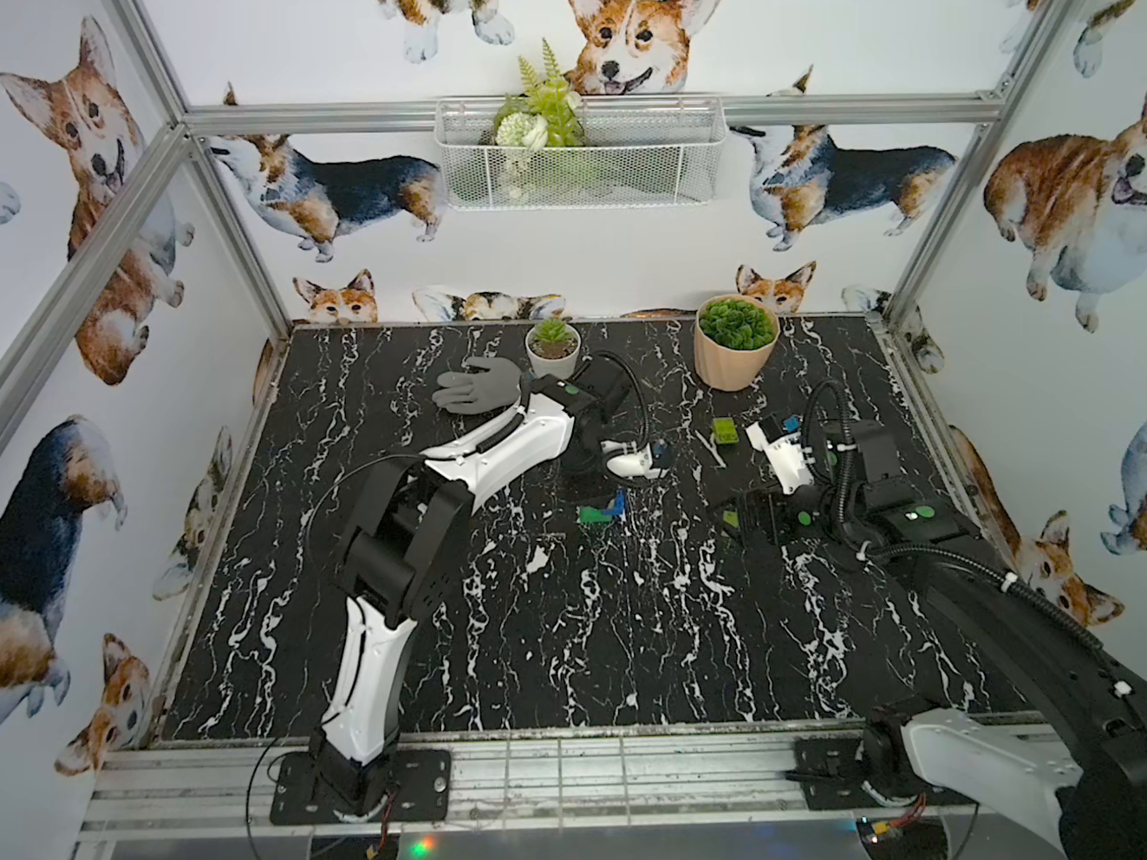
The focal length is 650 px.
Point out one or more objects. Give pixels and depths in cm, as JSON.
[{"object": "small white plant pot", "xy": [552, 347], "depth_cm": 109.5}, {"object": "large beige plant pot", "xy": [736, 335], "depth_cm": 106.7}, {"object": "grey work glove", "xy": [489, 382], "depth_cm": 112.3}, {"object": "white wire basket", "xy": [637, 148], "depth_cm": 86.0}, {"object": "fern in basket", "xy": [541, 131], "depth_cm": 83.4}]
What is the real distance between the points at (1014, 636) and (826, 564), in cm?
44.3
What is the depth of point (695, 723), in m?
0.805
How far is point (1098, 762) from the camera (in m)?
0.415
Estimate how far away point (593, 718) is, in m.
0.804
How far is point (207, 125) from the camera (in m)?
0.938
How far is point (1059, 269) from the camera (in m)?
0.891
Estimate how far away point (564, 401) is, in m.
0.700
